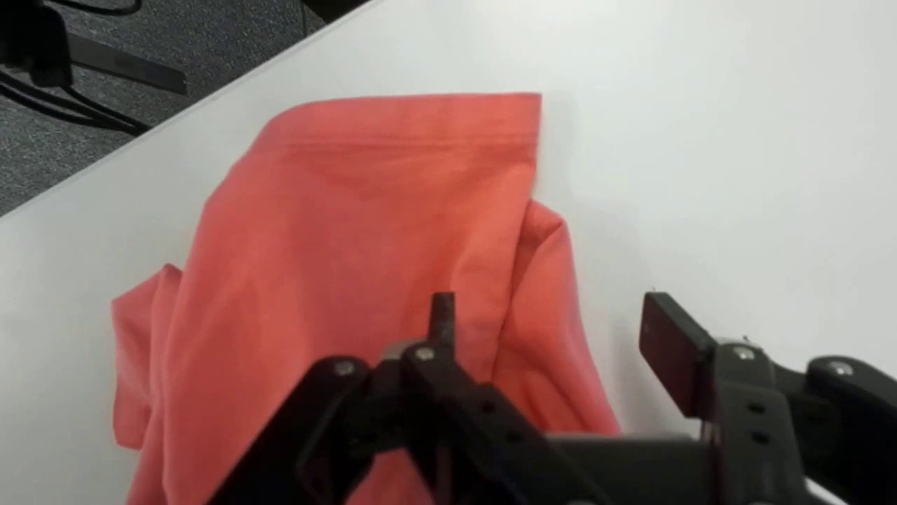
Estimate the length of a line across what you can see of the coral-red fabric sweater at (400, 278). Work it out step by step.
True size: about 19.5 cm
Edge pixels: (115, 327), (570, 250)
Size in the image = sqrt((570 - 115)^2 + (327 - 250)^2) = 461 px
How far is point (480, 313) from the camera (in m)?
0.185
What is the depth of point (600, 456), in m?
0.091
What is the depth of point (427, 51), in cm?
21.3
